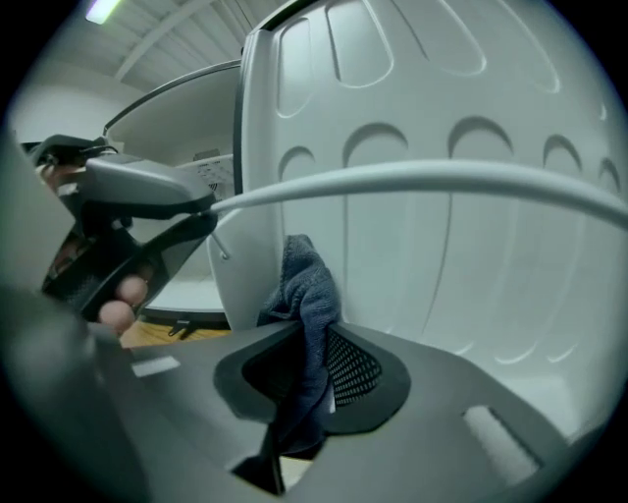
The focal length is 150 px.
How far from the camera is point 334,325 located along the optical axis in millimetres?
94

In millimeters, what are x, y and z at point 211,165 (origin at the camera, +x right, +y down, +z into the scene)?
(-297, -233, 330)

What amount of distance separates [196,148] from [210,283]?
1.266ft

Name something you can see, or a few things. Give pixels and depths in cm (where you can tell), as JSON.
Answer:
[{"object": "cloth", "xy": [307, 280], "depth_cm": 10.4}, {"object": "thin white rail", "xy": [421, 179]}]

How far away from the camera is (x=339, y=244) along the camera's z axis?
10.4cm

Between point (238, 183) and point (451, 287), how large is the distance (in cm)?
19.3

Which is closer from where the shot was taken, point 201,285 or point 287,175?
point 287,175

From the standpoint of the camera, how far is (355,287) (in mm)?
105

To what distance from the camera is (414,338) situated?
0.287 ft

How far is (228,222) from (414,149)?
5.18 inches

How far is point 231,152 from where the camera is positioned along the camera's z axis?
1.095 ft

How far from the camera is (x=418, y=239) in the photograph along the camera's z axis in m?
0.07

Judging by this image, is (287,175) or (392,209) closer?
(392,209)

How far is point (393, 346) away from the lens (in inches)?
2.48

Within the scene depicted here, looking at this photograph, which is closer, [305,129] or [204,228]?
[204,228]

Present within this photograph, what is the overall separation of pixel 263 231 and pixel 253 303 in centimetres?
6.8

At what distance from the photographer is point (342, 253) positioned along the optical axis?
104 millimetres

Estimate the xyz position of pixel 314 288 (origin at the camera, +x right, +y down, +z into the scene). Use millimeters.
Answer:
(-2, 28, 101)
